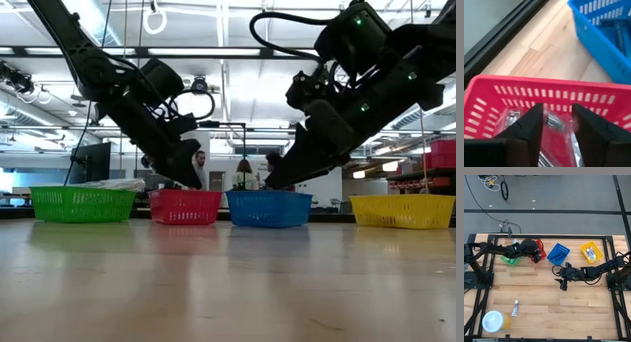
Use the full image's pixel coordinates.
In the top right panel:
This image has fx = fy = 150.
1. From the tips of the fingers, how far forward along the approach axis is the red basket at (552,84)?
29 mm or so.
